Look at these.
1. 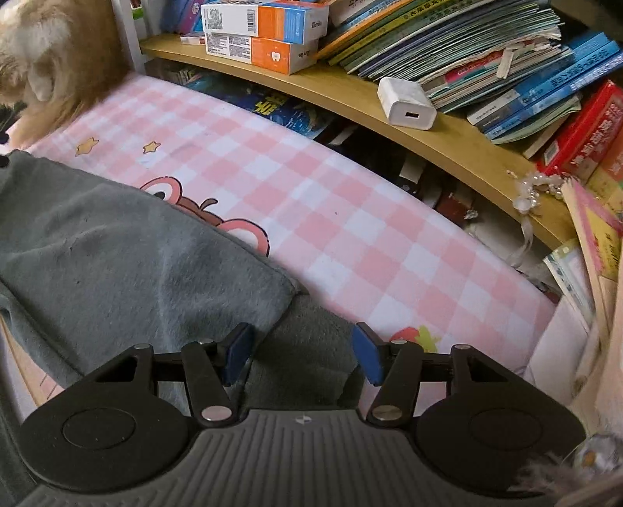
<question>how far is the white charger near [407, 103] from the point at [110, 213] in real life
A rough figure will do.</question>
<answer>260 millimetres</answer>
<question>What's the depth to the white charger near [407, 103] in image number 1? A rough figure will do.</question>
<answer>199 millimetres</answer>
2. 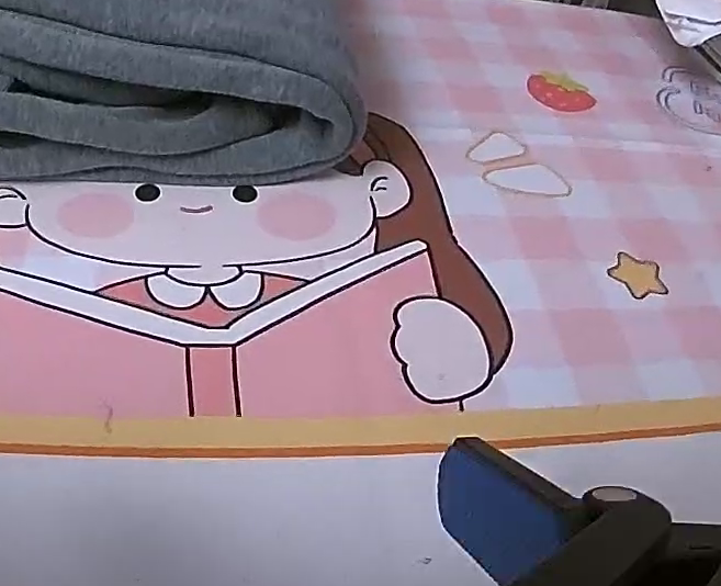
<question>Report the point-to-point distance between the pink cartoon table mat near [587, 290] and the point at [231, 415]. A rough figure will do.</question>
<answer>143 millimetres</answer>
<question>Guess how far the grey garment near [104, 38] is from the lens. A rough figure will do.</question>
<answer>268 millimetres</answer>
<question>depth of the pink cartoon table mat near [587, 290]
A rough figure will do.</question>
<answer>297 millimetres</answer>
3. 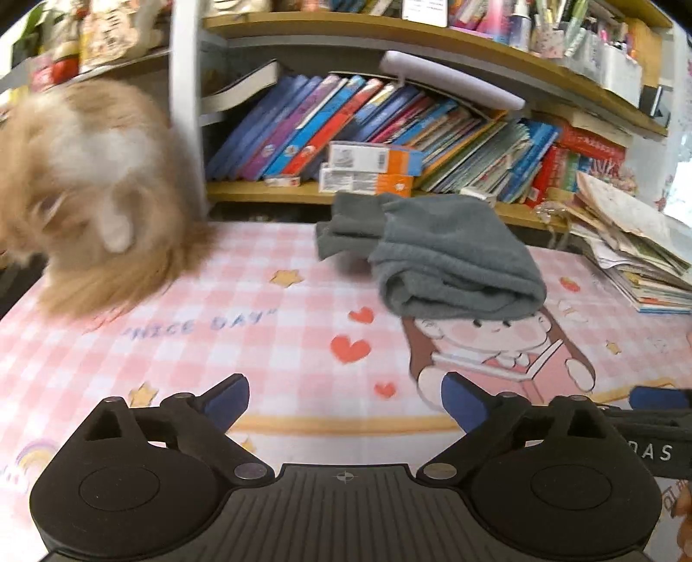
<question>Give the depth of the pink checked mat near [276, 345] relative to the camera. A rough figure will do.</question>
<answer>266 millimetres</answer>
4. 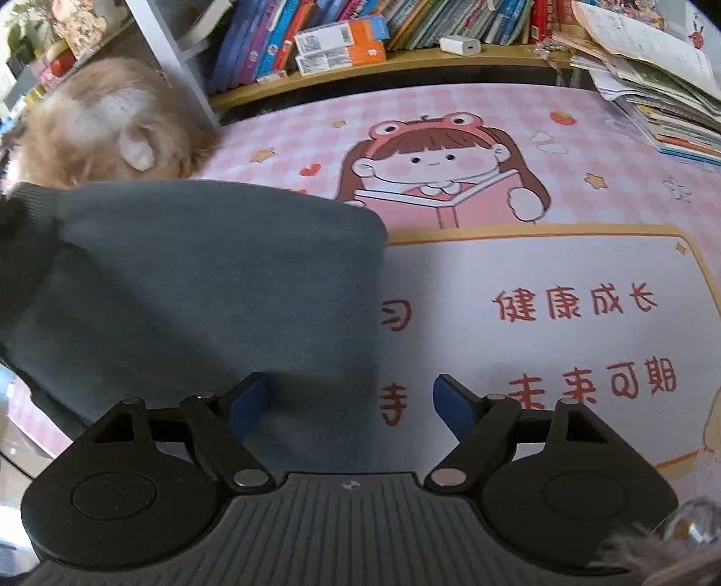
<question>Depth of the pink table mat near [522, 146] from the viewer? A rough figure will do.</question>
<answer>304 millimetres</answer>
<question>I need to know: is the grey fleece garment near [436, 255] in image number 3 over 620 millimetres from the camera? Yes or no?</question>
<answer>no</answer>
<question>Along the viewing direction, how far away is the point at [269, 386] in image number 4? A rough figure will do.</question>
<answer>125 millimetres</answer>
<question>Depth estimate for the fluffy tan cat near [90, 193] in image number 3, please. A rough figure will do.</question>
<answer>246 millimetres</answer>
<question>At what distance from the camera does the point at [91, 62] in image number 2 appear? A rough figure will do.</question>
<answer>265 millimetres</answer>
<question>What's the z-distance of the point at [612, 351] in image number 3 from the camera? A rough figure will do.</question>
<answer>279 millimetres</answer>
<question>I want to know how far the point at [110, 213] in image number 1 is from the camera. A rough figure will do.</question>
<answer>203 millimetres</answer>
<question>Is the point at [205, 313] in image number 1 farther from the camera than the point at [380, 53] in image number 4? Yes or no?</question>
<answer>no</answer>
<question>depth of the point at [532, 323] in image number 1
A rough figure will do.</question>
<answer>172 millimetres</answer>
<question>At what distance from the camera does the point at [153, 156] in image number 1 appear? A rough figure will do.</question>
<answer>241 millimetres</answer>
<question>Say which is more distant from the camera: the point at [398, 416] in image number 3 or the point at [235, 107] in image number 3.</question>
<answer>the point at [235, 107] in image number 3</answer>
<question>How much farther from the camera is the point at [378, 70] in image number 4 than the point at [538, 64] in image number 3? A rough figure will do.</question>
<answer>107 millimetres</answer>
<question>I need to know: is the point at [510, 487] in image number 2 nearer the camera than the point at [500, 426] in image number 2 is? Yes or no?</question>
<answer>yes</answer>
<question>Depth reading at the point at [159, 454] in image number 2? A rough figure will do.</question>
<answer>218 millimetres</answer>
